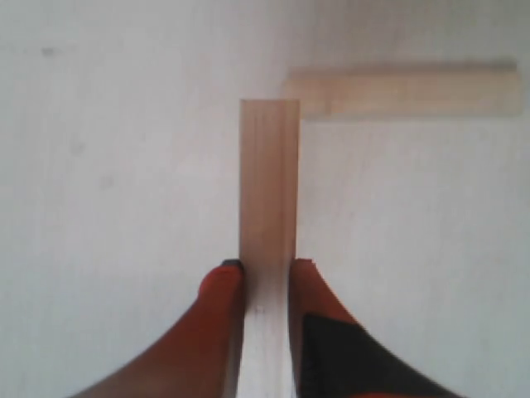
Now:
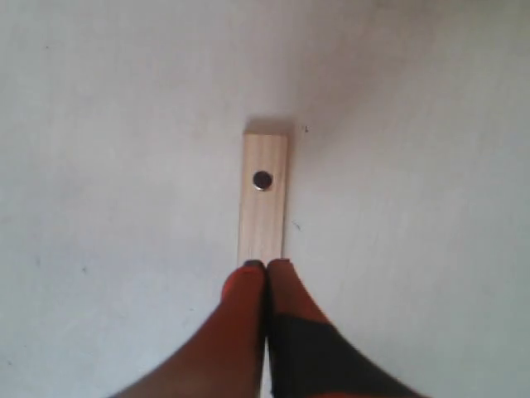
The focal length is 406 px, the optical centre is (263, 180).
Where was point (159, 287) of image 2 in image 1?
out of view
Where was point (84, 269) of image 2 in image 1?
out of view
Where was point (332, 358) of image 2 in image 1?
on the gripper
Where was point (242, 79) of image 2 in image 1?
out of view
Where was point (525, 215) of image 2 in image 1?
out of view
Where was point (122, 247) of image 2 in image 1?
out of view
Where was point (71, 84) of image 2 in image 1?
out of view
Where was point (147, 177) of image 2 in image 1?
out of view
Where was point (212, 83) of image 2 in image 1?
out of view
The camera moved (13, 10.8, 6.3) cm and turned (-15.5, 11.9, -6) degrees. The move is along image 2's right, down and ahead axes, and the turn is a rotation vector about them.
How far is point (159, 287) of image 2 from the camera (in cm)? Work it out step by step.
Same point in image 1: out of view, so can't triangulate
Depth by eye ≈ 17.1 cm
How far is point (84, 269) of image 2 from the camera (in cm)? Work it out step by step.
Same point in image 1: out of view, so can't triangulate
Depth by eye ≈ 17.0 cm
